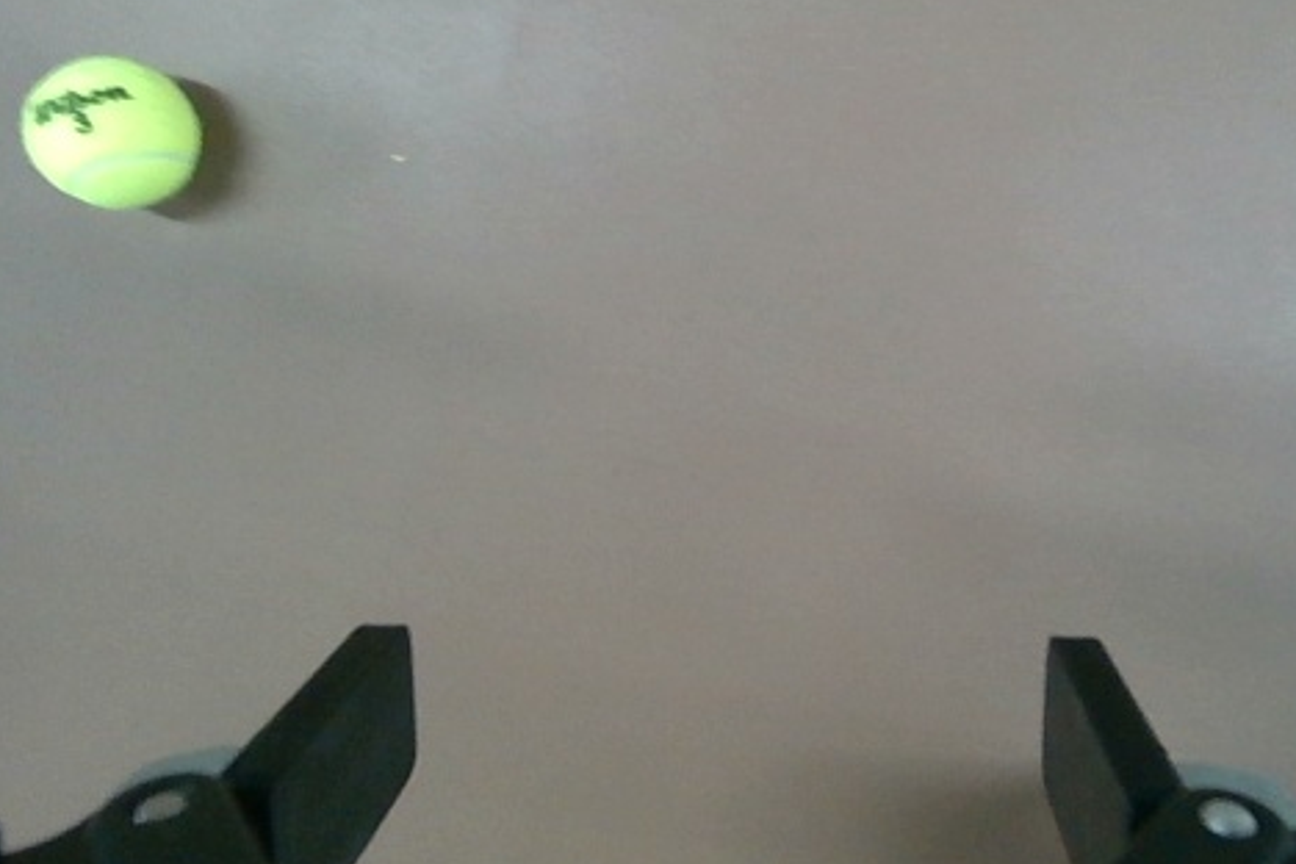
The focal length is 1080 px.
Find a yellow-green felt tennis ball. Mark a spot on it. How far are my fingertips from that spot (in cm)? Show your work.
Where the fingertips would meet: pixel (730, 694), depth ≈ 16.4 cm
Yellow-green felt tennis ball: pixel (109, 126), depth ≈ 46.4 cm
Forward = object depth − fingertip depth = 46.4 − 16.4 = 30.0 cm
Right of the fingertips ≈ -29.0 cm
Down from the fingertips ≈ -13.3 cm
Straight-line distance = √(forward² + right² + down²) = √(30.0² + (-29.0)² + (-13.3)²) = 43.8 cm
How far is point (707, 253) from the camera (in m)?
0.517
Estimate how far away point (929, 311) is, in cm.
51.5
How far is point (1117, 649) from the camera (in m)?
0.524
